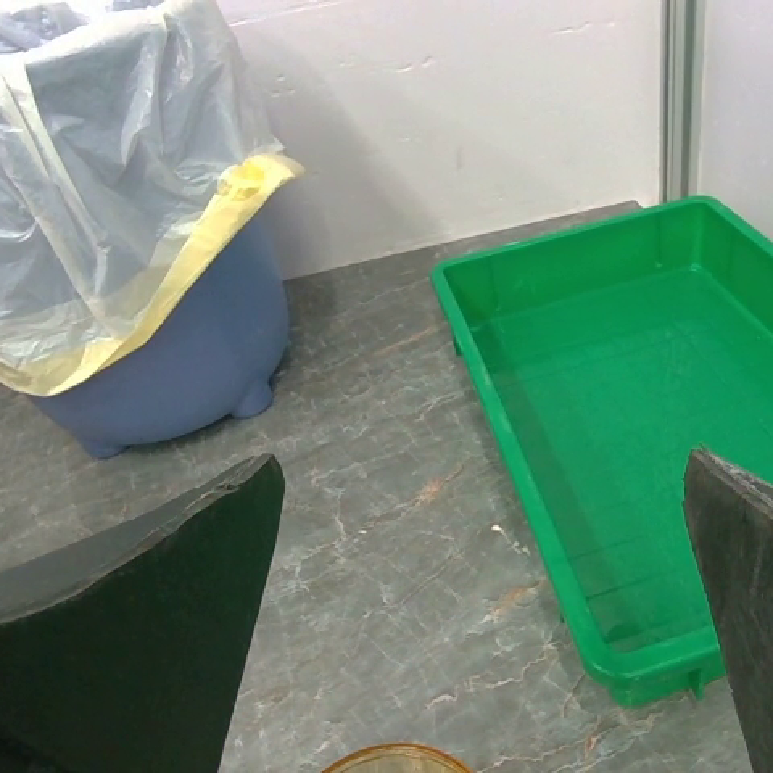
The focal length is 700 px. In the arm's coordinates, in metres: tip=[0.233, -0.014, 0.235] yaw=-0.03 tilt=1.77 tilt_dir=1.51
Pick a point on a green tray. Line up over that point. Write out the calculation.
Green tray: pixel (657, 342)
Where the gripper would land: below the picture
Gap right in the picture ≈ 0.101 m
Gap up in the picture ≈ 0.334 m
Picture right, in the arm's axes = (cos(yaw), sin(yaw)) = (cos(-0.03), sin(-0.03)) = (1.000, -0.030)
Picture up, in the arm's axes = (-sin(yaw), cos(yaw)) = (0.030, 1.000)
Move = gap right × picture right + gap up × picture up = 0.101 × (1.000, -0.030) + 0.334 × (0.030, 1.000) = (0.111, 0.331) m
Goal = tip + move = (0.233, -0.014) + (0.111, 0.331) = (0.344, 0.317) m
Length of the move = √(0.111² + 0.331²) = 0.349 m
Lined up before the move (within 0.02 m)? 0.349 ≥ 0.02, so no
